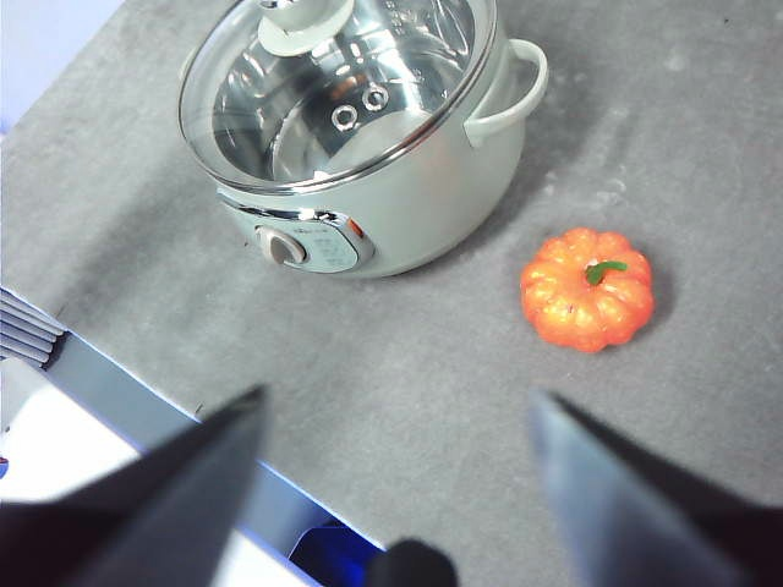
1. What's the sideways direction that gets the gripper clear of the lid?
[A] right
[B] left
A
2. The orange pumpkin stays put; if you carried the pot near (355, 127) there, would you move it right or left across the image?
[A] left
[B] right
B
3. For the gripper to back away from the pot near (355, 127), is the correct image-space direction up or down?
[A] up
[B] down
B
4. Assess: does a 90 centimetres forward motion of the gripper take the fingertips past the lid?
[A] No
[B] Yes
B
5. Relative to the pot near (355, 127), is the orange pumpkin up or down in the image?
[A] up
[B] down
B
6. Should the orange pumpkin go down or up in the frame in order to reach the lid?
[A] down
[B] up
B
